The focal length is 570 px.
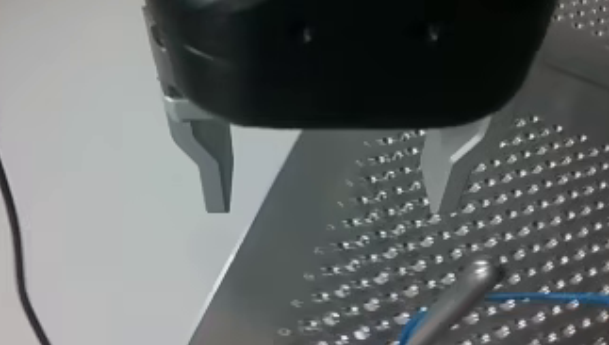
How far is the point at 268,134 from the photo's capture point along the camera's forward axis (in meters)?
0.433

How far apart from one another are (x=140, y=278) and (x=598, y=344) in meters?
0.295

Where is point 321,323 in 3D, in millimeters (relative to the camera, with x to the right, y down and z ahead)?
(10, 92, 351)

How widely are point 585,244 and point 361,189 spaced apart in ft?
0.532

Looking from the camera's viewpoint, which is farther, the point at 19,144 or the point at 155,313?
the point at 19,144

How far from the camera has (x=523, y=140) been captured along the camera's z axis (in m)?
0.458

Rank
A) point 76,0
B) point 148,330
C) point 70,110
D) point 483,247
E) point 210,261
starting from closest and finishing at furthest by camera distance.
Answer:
point 148,330, point 210,261, point 483,247, point 70,110, point 76,0

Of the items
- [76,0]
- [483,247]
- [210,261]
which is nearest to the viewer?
[210,261]

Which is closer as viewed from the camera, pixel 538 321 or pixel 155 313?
pixel 155 313

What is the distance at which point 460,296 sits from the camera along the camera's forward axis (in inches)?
8.81

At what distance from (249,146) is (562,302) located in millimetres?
239

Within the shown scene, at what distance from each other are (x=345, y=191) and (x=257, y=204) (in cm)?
6.4

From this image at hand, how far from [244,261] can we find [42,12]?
0.954ft

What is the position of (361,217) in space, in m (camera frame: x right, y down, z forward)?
(0.039, 0.031, 0.397)

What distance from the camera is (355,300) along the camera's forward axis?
1.191 feet

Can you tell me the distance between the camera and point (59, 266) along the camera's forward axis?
1.161ft

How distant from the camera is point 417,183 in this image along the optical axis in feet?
1.380

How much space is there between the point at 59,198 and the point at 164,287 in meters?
0.099

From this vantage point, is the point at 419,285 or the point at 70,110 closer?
the point at 419,285

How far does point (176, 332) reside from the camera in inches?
13.30

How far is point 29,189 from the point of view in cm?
38.4

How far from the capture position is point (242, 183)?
0.404 m

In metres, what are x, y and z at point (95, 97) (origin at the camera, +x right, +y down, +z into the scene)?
(-0.161, -0.058, 0.437)
